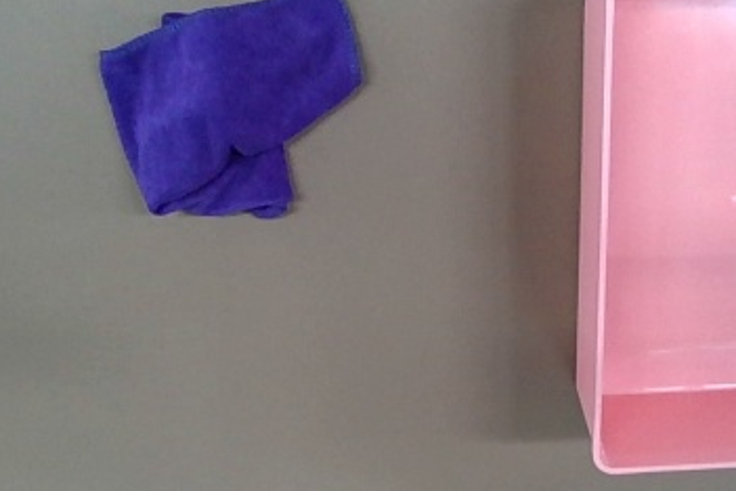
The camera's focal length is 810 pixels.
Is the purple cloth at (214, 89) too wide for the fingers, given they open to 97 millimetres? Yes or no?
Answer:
yes
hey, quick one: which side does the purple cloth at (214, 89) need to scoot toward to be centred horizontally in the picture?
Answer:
right
